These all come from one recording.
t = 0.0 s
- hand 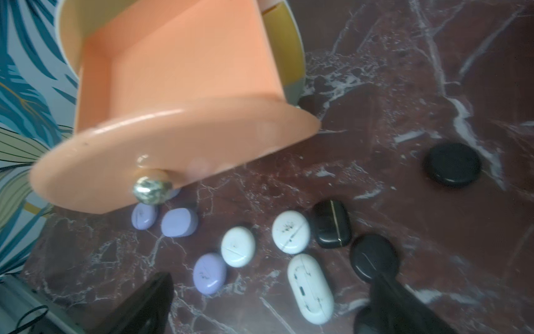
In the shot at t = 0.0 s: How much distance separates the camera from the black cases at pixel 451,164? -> The range from the camera to the black cases at pixel 451,164 is 22.7 cm.
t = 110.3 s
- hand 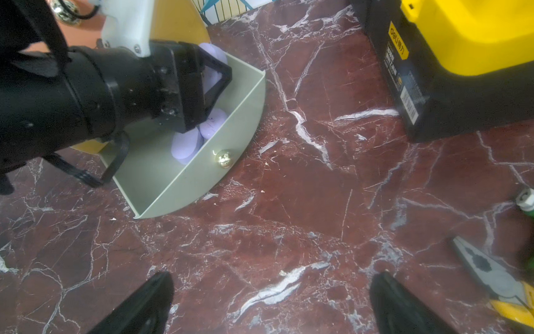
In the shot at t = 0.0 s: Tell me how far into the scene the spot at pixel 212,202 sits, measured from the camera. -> The distance from the camera to the spot at pixel 212,202 is 35.4 cm.
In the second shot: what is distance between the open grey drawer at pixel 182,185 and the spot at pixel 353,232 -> The spot at pixel 353,232 lies at a distance from the open grey drawer at pixel 182,185 of about 20.9 cm.
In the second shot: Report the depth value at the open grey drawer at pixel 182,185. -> In camera coordinates, the open grey drawer at pixel 182,185 has a depth of 25.2 cm.
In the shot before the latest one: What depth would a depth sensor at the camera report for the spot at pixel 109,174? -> Seen from the camera, the spot at pixel 109,174 lies at a depth of 12.3 cm.
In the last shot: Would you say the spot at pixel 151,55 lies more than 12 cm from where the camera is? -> Yes.
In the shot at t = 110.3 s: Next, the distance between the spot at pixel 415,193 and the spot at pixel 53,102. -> The actual distance between the spot at pixel 415,193 and the spot at pixel 53,102 is close to 32.8 cm.
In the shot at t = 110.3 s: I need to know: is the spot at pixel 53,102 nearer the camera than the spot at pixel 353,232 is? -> Yes.
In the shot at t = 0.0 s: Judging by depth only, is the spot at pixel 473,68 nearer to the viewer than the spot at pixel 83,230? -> Yes.
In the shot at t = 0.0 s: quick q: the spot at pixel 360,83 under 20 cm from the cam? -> No.
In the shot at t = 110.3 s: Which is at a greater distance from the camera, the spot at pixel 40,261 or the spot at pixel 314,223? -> Between the spot at pixel 40,261 and the spot at pixel 314,223, the greater distance from the camera belongs to the spot at pixel 40,261.
